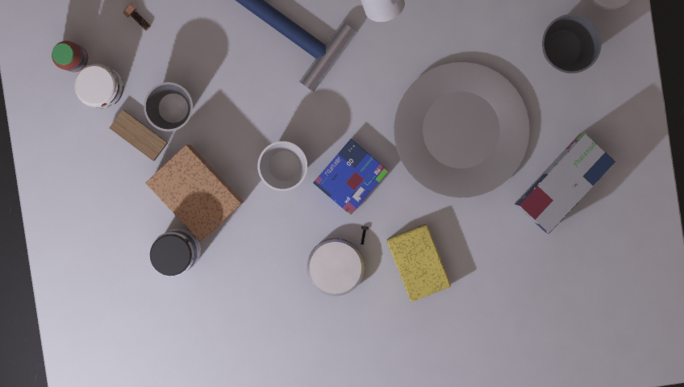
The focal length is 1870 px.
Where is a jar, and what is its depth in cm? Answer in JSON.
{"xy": [98, 85], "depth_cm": 270.0}
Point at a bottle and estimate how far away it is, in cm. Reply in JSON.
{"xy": [69, 56], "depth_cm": 267.9}
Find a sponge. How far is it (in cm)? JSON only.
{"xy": [419, 263], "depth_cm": 276.4}
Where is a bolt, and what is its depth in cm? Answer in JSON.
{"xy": [136, 16], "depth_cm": 278.3}
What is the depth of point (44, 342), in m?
2.806
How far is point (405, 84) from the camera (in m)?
2.797
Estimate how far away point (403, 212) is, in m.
2.802
